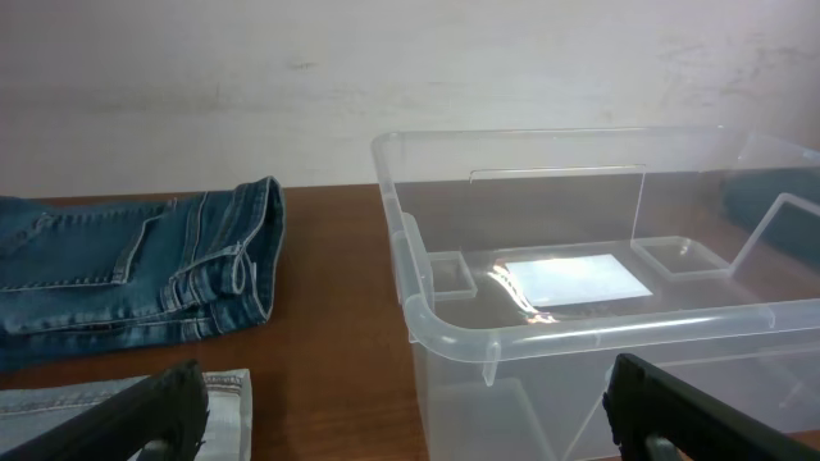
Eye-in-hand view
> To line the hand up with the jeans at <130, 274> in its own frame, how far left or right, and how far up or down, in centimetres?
23.5 centimeters left, then 11.2 centimeters down
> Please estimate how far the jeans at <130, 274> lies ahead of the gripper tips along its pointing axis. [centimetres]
22.2 centimeters
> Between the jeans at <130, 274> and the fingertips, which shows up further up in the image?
the jeans at <130, 274>
